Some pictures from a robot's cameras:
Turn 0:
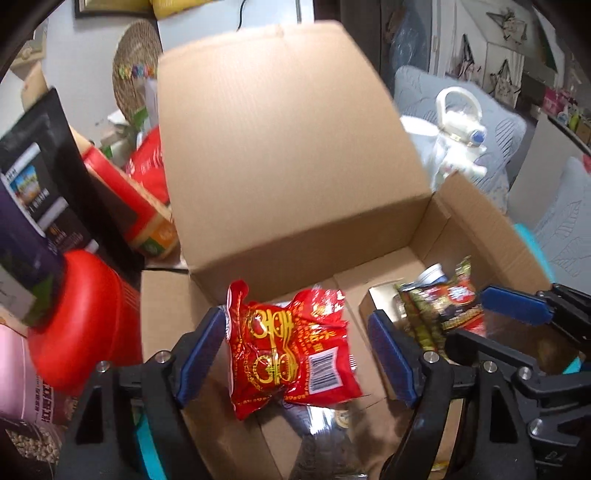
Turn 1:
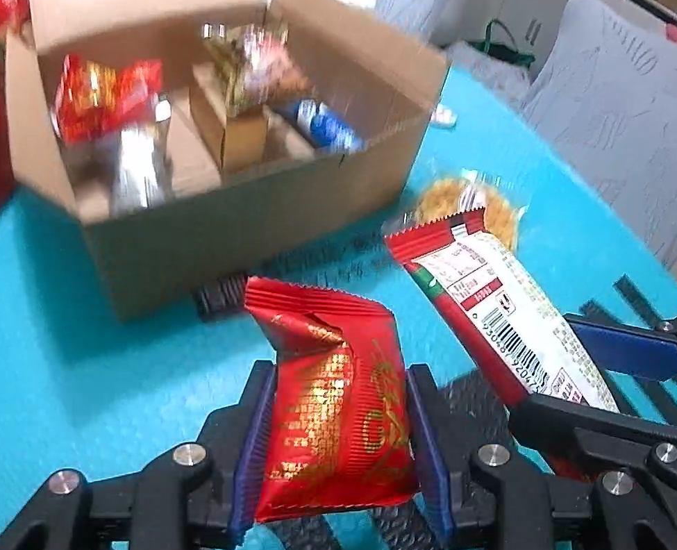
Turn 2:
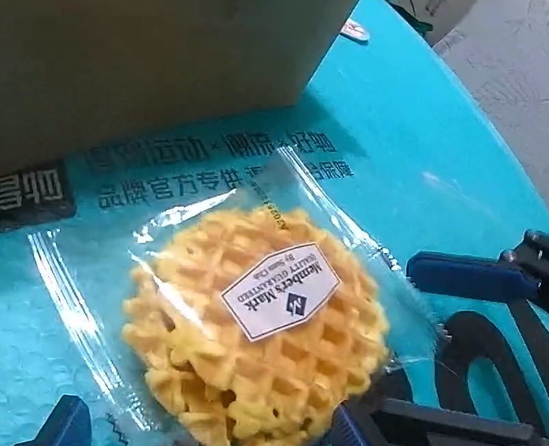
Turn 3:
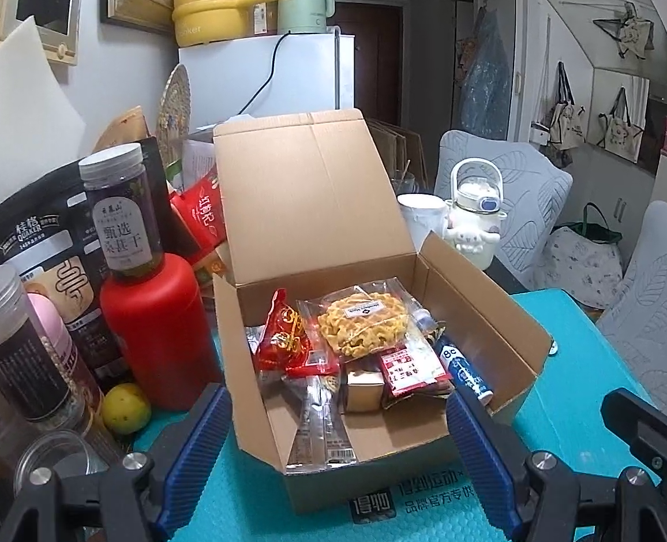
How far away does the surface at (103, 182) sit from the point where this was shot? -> Roughly 9 in.
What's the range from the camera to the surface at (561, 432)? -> It's about 12 in away.
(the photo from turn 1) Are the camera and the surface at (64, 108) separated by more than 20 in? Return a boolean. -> False
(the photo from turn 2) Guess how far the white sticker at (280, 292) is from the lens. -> About 5 in from the camera.
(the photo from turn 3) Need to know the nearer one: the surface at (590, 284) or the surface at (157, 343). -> The surface at (157, 343) is nearer.
